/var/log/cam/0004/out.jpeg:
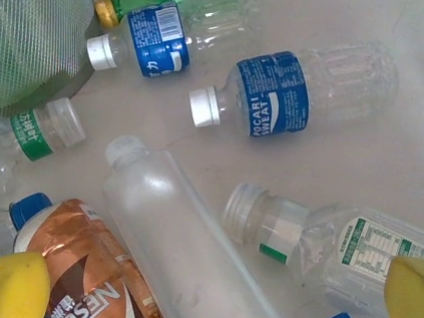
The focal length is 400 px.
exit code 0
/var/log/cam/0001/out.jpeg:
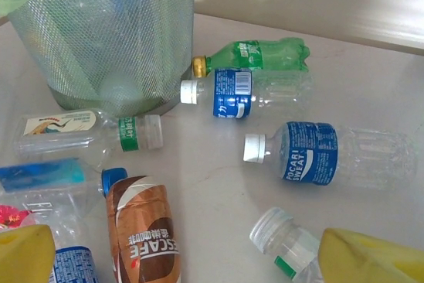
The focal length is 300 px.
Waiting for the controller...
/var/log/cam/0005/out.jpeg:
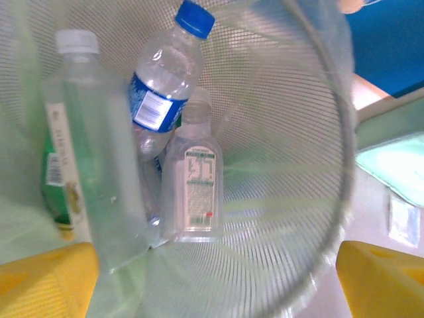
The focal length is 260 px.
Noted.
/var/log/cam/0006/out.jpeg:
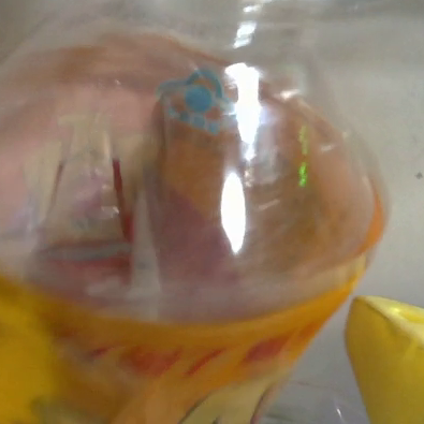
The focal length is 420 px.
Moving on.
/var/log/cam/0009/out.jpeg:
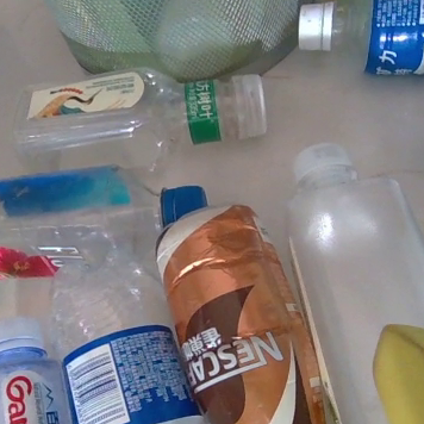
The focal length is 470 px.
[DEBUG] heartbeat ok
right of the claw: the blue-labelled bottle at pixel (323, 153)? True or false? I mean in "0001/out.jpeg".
True.
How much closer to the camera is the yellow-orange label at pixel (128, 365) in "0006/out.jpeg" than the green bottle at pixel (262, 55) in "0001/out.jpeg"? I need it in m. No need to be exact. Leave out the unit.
0.34
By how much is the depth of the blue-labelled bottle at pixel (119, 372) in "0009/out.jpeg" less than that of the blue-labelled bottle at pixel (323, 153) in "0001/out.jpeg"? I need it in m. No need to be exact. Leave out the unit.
0.09
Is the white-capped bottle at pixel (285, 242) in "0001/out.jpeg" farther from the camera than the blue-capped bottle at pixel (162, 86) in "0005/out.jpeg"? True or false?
True.
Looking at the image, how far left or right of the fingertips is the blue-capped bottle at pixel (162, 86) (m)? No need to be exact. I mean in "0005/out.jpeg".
left by 0.04
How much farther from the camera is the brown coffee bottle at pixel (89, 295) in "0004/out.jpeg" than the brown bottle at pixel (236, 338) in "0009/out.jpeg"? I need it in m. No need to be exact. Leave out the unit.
0.03
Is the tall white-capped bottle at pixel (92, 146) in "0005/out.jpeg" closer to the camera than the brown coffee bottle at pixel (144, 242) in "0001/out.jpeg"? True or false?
True.
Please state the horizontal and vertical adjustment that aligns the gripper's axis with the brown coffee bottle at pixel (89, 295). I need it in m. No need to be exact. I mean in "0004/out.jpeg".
left by 0.07 and down by 0.11
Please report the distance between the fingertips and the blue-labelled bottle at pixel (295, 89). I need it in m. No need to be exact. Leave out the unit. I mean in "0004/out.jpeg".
0.22
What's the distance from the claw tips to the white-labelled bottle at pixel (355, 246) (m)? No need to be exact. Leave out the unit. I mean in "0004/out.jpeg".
0.16
